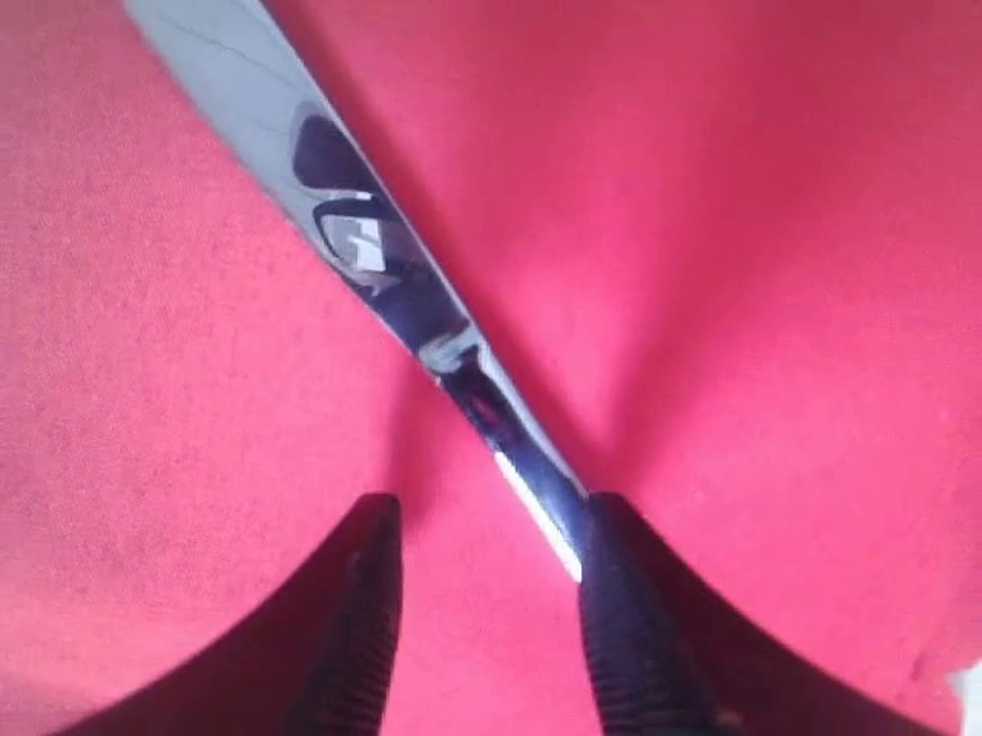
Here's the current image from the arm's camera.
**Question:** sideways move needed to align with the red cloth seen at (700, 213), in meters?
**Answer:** Right 0.033 m

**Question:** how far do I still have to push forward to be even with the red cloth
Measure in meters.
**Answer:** 0.020 m

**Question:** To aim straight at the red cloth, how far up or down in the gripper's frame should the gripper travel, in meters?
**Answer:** Up 0.050 m

